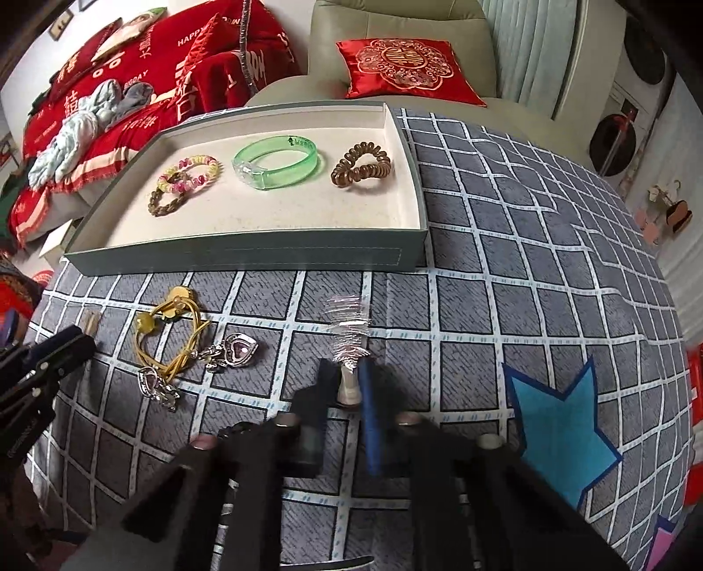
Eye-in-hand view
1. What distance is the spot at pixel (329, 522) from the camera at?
roughly 9 cm
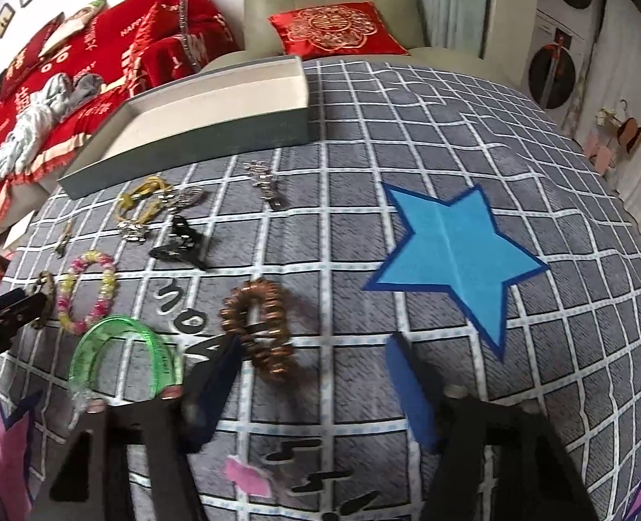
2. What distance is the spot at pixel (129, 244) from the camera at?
roughly 17 cm
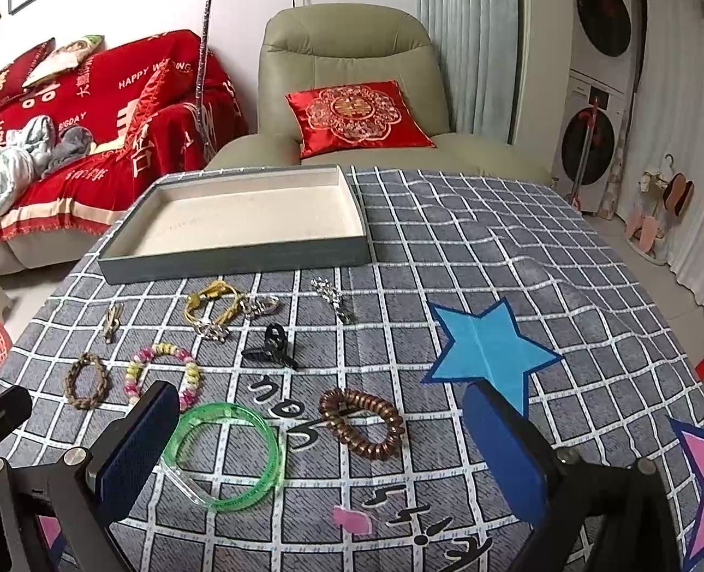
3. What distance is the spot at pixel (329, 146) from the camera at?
roughly 92 cm
